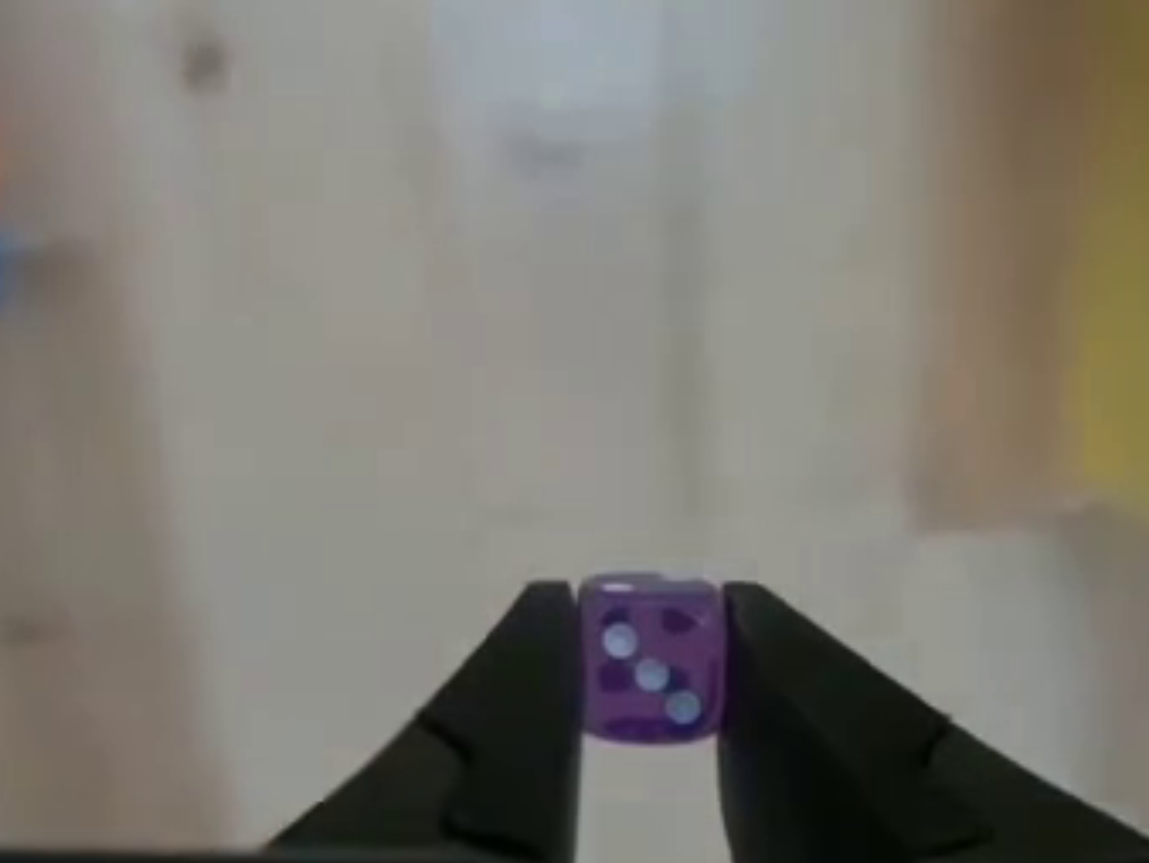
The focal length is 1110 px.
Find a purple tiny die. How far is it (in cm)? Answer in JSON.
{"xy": [650, 616], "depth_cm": 10.1}
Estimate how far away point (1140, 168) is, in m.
0.213
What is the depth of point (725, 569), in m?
0.210
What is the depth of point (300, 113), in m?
0.170
